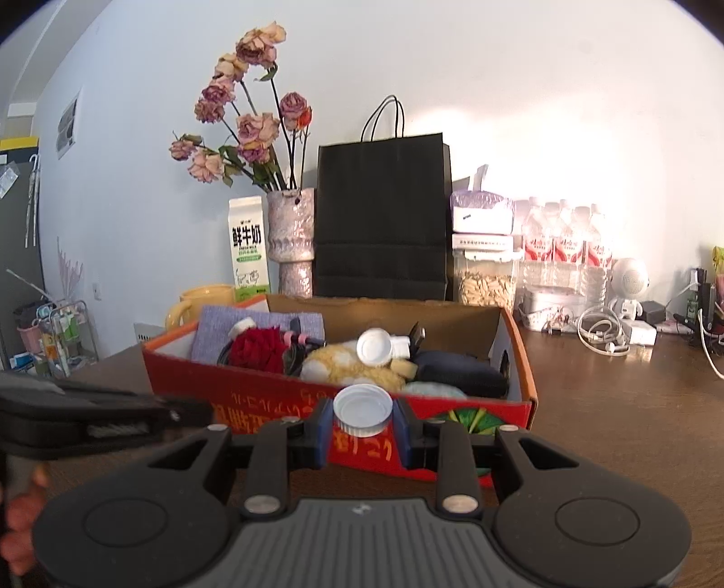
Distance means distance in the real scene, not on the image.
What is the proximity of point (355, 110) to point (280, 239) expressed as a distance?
332 millimetres

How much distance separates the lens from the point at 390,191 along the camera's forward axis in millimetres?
558

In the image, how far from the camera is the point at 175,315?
0.431 metres

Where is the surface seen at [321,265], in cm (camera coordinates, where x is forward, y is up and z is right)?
(64.7, 12.0, -8.0)

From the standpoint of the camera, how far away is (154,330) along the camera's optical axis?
3.634 feet

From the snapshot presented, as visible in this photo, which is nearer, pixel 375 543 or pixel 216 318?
pixel 375 543

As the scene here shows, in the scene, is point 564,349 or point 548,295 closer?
point 564,349

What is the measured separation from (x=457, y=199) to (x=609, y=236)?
308 mm

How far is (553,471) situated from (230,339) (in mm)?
337

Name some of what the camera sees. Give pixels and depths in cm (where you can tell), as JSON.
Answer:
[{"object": "milk carton", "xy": [248, 249], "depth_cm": 63.5}, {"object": "lavender cloth", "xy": [217, 333], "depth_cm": 33.9}, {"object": "red cardboard box", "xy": [290, 398], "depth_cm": 21.9}, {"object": "yellow mug", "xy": [199, 301]}, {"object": "dark navy pouch", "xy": [457, 373], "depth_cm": 23.8}, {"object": "black paper bag", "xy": [383, 217], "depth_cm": 57.6}]

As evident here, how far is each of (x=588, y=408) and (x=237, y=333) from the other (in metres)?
0.353

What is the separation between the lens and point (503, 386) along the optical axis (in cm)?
23.8

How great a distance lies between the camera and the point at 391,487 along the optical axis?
20.7 cm

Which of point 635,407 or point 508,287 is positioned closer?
point 635,407

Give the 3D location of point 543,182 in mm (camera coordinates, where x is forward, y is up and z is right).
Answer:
(539, 279, 348)

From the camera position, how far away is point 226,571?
0.037 metres

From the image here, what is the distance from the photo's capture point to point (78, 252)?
1270mm

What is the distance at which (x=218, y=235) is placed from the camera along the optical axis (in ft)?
2.840
